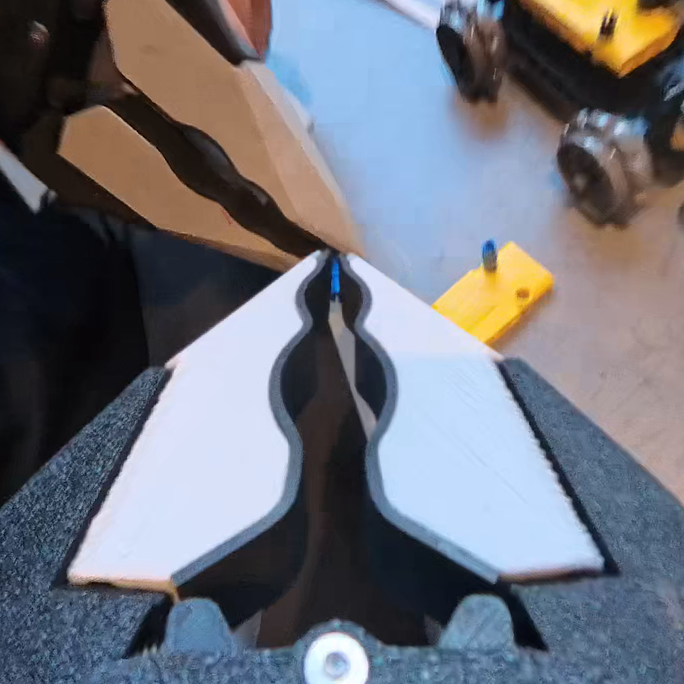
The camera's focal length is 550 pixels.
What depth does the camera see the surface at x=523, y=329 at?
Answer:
0.201 metres
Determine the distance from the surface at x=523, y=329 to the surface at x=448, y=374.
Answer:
0.117 metres
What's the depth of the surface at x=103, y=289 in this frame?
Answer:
0.327 metres
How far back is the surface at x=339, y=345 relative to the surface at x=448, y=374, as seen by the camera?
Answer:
0.124 metres
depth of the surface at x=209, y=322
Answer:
0.335 metres
